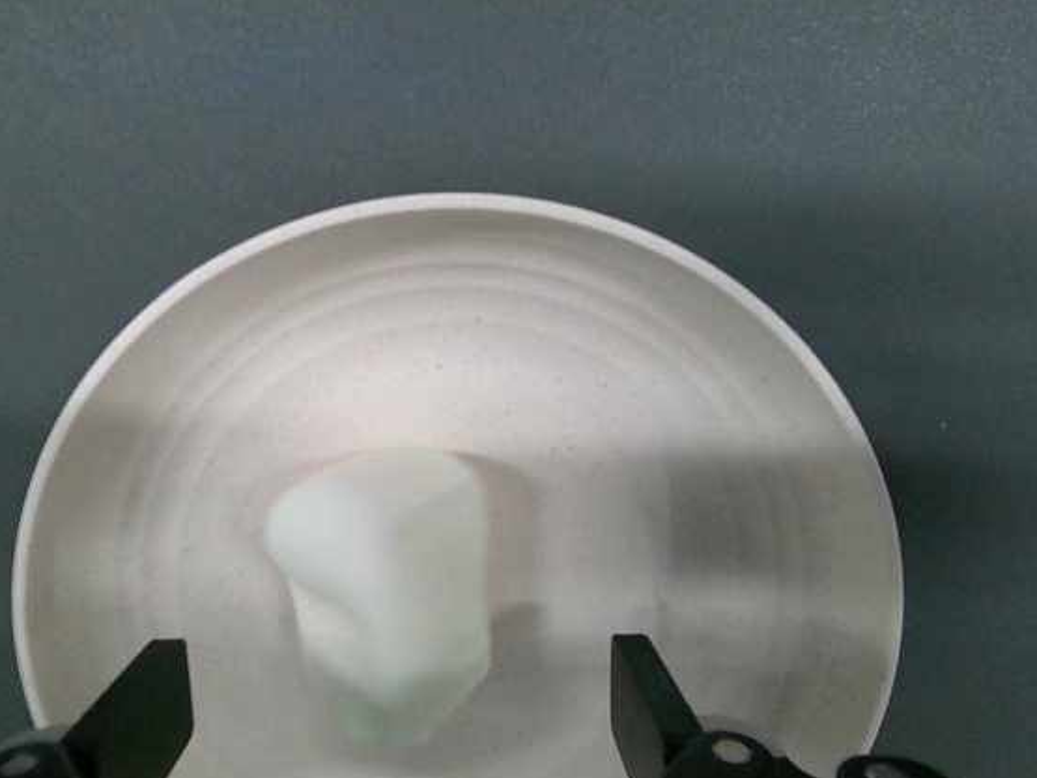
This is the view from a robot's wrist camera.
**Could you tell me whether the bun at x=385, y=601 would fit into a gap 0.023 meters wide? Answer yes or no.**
no

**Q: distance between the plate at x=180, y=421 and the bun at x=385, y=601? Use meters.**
roughly 0.067 meters

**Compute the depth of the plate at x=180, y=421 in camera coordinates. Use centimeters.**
About 16.8 centimeters.

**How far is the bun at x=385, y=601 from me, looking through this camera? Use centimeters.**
Close to 18.3 centimeters.

